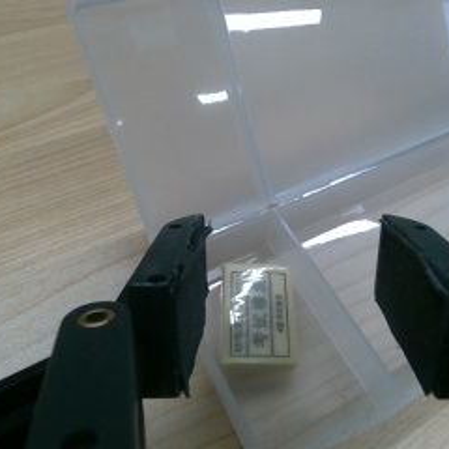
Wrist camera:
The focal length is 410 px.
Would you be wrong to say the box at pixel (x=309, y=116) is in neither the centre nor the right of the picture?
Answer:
yes
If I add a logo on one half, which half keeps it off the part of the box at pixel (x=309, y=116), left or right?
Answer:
left
